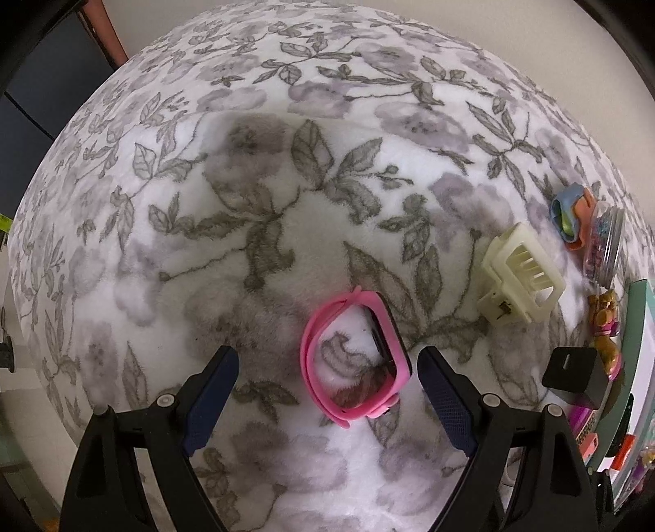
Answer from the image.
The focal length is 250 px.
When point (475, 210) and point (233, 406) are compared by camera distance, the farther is point (475, 210).
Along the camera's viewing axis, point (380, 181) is 14.2cm out.
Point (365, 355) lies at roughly 12.3cm from the camera.
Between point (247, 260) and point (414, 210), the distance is 10.1cm.
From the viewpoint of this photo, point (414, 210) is 13.8cm away.
